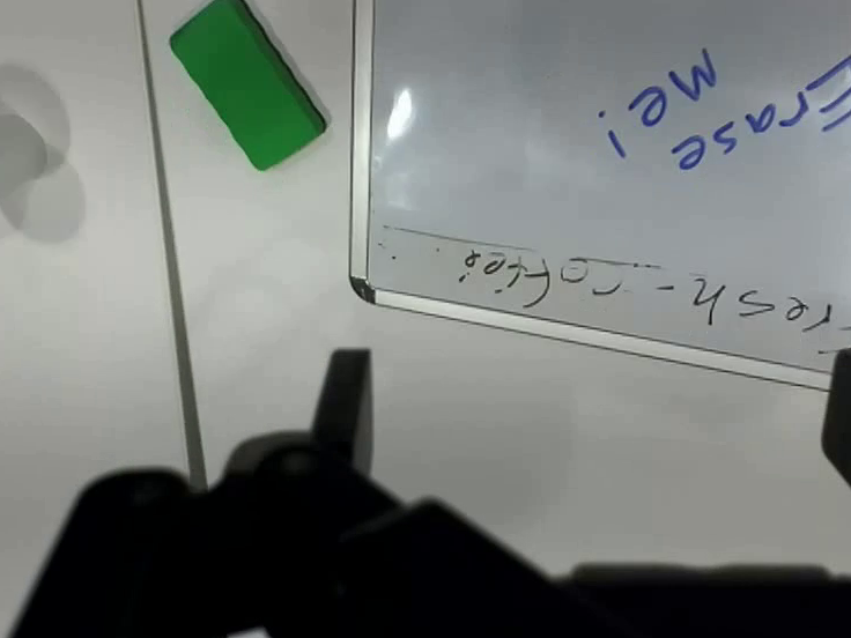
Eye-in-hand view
Question: The green eraser seen at x=237, y=68: how long, in millimetres?
Answer: 104 mm

Question: Let me know the depth of the green eraser seen at x=237, y=68. I need it in millimetres.
Answer: 543 mm

